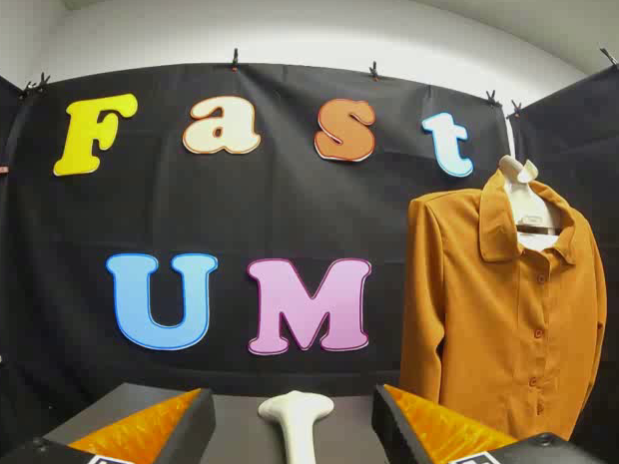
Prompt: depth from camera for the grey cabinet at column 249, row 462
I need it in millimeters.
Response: 314 mm.

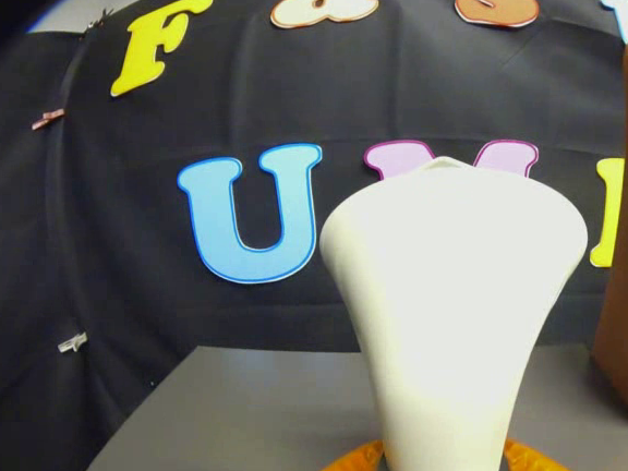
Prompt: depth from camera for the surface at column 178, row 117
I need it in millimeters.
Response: 787 mm.

